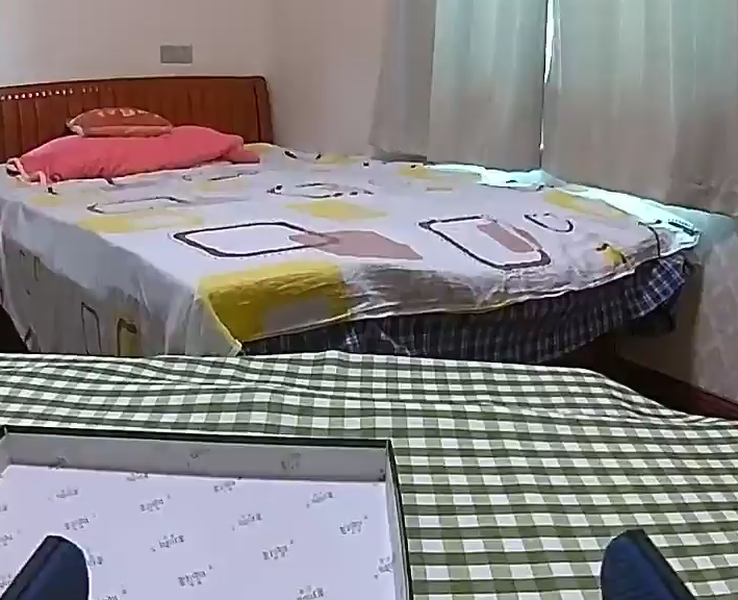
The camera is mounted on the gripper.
The spot at [543, 475] sits 50.0 centimetres from the camera.
As the crow flies, the spot at [543, 475] to the spot at [542, 557] is 10.9 centimetres.
Comparing how far the spot at [48, 42] and the spot at [128, 548] are from the camera, the nearer is the spot at [128, 548].
The distance from the camera to the spot at [212, 333] comes out to 75.7 centimetres.
Checking the spot at [542, 557] against the spot at [54, 218], the one with less depth is the spot at [542, 557].
The distance from the camera to the spot at [69, 456] is 46.8 centimetres.
